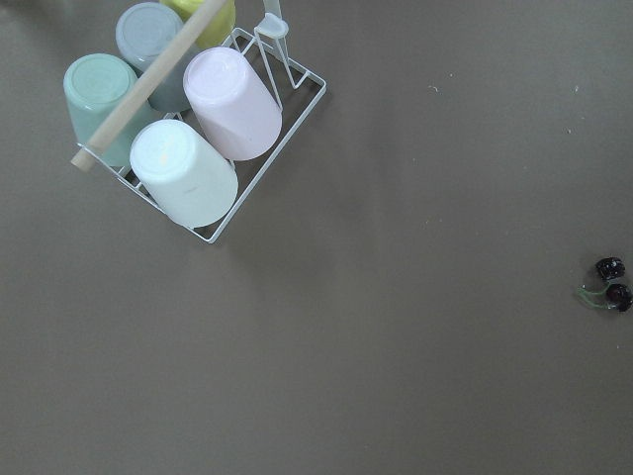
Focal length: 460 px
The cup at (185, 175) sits 362 millimetres from the camera.
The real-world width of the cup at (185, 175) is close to 65 millimetres.
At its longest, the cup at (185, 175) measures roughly 100 millimetres.
